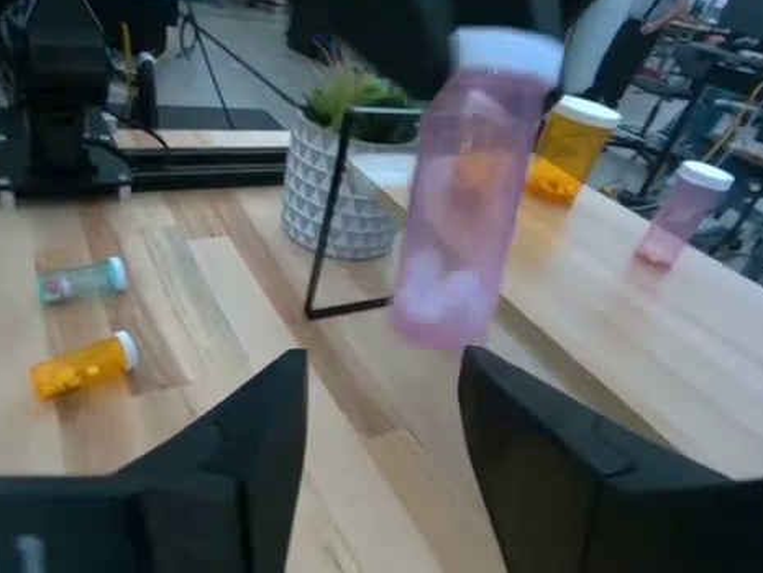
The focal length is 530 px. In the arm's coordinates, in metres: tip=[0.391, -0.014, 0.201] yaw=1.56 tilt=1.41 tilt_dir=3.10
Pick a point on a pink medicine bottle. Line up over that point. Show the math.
Pink medicine bottle: pixel (468, 197)
Spot straight below the gripper: below the image
Error right in the image ≈ 0.011 m
Error up in the image ≈ 0.016 m
Image right, in the arm's axes = (cos(yaw), sin(yaw)) = (cos(1.56), sin(1.56)) = (0.011, 1.000)
Image up, in the arm's axes = (-sin(yaw), cos(yaw)) = (-1.000, 0.011)
Move = error right * image right + error up * image up = 0.011 * (0.011, 1.000) + 0.016 * (-1.000, 0.011) = (-0.016, 0.011) m
Goal = tip + move = (0.391, -0.014) + (-0.016, 0.011) = (0.375, -0.003) m
Length of the move = sqrt((-0.016)^2 + 0.011^2) = 0.019 m
Lined up before the move (within 0.02 m)? 0.019 < 0.02, so yes
